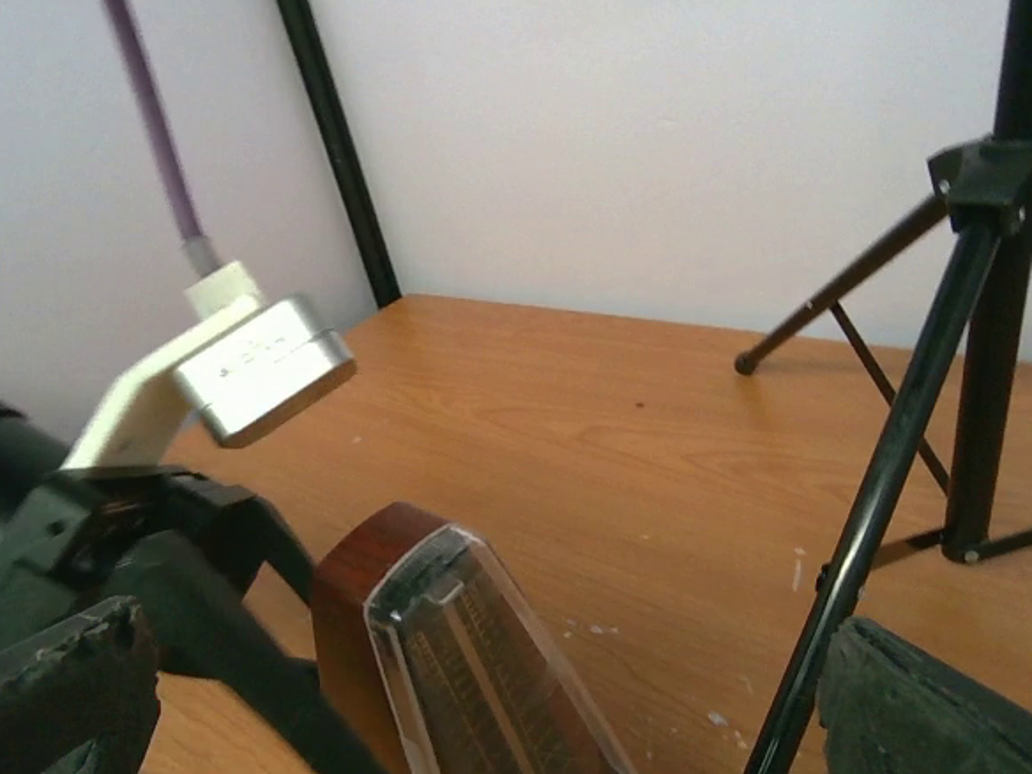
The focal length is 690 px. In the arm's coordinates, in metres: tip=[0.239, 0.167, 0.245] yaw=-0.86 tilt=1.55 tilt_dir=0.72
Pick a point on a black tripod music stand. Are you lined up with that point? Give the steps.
Black tripod music stand: at (990, 181)
Spot straight below the gripper: below the picture
Gap right in the picture: about 0.179 m
Gap up in the picture: about 0.185 m
Picture right, in the arm's axes = (cos(yaw), sin(yaw)) = (cos(-0.86), sin(-0.86)) = (0.652, -0.758)
Picture up, in the arm's axes = (-sin(yaw), cos(yaw)) = (0.758, 0.652)
Move = gap right * picture right + gap up * picture up = 0.179 * (0.652, -0.758) + 0.185 * (0.758, 0.652) = (0.257, -0.015) m
Goal = tip + move = (0.239, 0.167) + (0.257, -0.015) = (0.496, 0.152) m
Length of the move = sqrt(0.257^2 + (-0.015)^2) = 0.257 m
Lined up (within 0.02 m)? 0.257 >= 0.02, so no
